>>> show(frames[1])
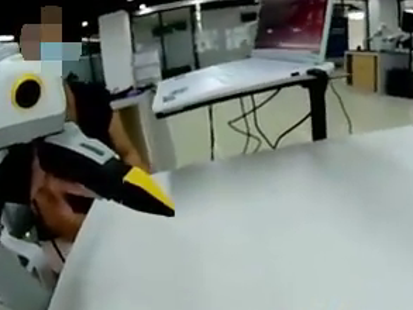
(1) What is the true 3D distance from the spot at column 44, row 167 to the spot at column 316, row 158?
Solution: ~16.0 inches
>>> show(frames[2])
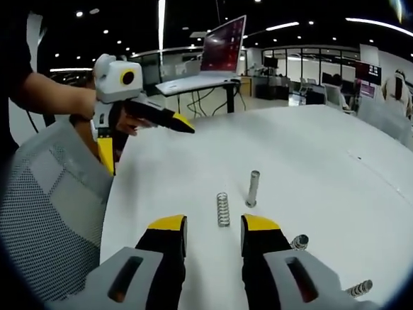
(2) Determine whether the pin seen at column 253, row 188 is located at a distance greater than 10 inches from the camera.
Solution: no
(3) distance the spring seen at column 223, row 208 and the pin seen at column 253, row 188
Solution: ~1.9 inches
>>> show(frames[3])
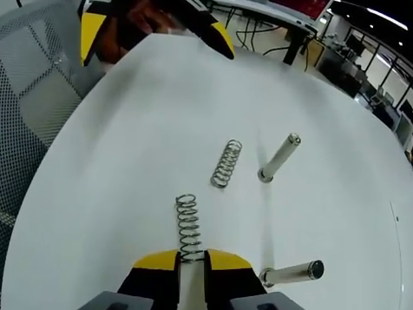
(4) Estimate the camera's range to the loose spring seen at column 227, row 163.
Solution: ~6.6 inches
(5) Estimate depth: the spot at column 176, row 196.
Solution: ~5.7 inches
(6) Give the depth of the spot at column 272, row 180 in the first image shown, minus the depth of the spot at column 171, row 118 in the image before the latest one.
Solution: 7.0 inches
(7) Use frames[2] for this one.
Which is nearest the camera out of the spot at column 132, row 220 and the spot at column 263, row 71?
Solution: the spot at column 132, row 220
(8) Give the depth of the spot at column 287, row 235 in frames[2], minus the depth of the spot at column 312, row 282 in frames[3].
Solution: 1.4 inches
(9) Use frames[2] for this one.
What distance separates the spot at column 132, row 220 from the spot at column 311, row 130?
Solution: ~22.2 inches
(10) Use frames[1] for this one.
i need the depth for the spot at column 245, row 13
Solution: ~207.7 inches
